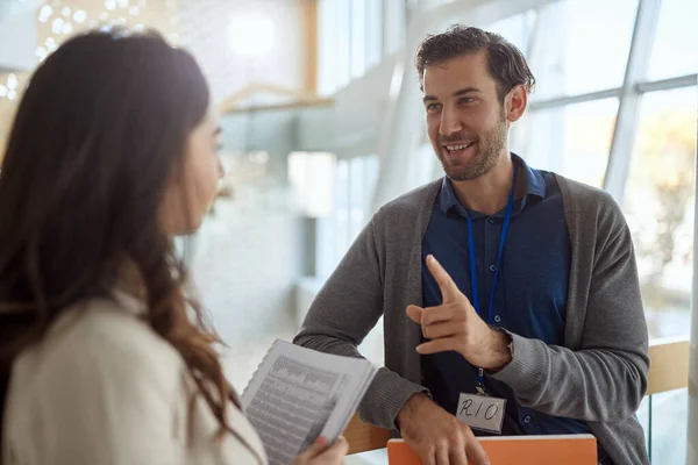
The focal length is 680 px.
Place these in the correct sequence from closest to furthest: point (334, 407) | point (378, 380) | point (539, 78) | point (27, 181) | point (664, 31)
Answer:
point (27, 181), point (334, 407), point (378, 380), point (664, 31), point (539, 78)

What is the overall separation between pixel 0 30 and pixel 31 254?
145 inches

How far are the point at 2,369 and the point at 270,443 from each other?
470 millimetres

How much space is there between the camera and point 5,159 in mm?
836

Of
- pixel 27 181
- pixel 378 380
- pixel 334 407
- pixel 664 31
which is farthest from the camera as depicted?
pixel 664 31

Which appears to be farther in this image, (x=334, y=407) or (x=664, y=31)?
(x=664, y=31)

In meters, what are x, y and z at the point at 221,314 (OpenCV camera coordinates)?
(-1.31, 0.84, 7.02)

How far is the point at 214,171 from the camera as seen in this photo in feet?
3.03

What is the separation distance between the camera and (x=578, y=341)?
1.63 metres

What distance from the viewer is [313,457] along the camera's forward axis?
3.36 feet

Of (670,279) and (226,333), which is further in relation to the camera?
(226,333)

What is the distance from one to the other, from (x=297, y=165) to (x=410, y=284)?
6.07m

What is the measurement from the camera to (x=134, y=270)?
31.8 inches

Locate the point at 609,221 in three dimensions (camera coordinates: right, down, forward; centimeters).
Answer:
(63, -3, 166)

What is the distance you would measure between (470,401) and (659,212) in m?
2.44

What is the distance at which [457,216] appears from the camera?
5.89ft

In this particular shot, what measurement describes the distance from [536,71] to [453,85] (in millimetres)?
2544

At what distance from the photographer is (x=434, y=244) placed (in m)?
1.77

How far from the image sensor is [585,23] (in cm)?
379

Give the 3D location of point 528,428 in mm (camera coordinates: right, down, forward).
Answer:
(416, 454, 1583)

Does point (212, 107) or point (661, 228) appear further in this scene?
point (661, 228)

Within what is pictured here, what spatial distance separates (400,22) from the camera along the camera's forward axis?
5.85 m

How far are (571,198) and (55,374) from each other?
53.0 inches
